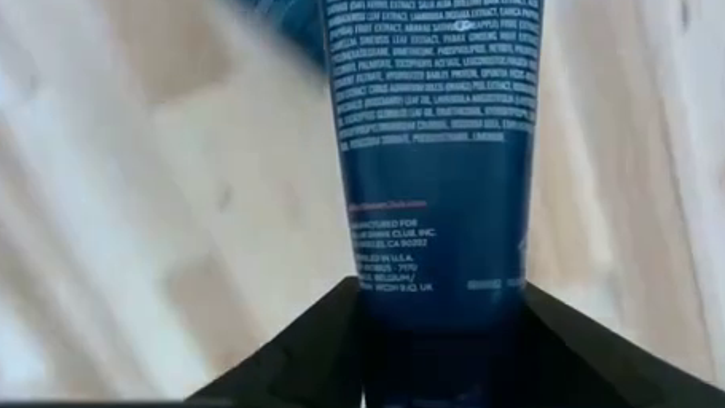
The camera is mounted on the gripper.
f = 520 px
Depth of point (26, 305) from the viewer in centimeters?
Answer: About 28.6 cm
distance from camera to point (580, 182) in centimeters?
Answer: About 22.9 cm
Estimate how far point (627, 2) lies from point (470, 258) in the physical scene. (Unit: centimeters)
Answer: About 17.3 cm
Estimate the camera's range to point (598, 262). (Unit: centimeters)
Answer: About 24.0 cm
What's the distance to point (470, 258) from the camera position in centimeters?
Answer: About 8.4 cm
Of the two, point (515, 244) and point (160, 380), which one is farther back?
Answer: Point (160, 380)
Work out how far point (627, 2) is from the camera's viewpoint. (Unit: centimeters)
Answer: About 20.2 cm
